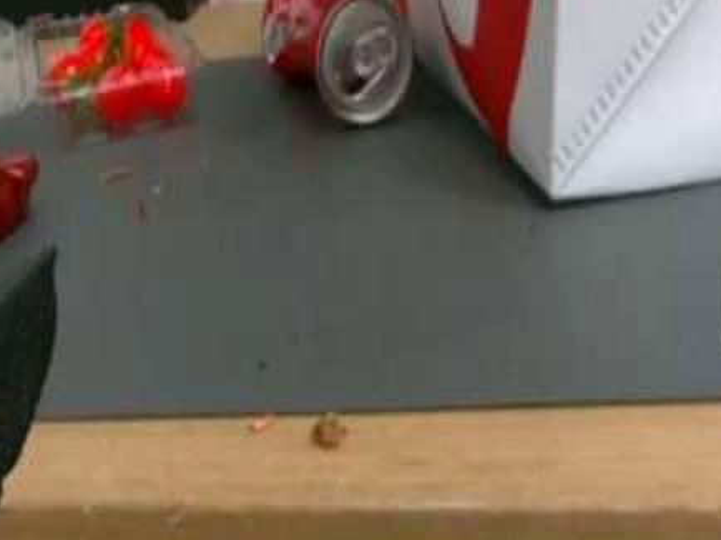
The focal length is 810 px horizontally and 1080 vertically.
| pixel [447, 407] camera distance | 231 millimetres. |
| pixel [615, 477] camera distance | 202 millimetres. |
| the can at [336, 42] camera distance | 429 millimetres. |
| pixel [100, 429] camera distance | 237 millimetres. |
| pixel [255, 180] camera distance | 392 millimetres. |
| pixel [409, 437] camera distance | 222 millimetres. |
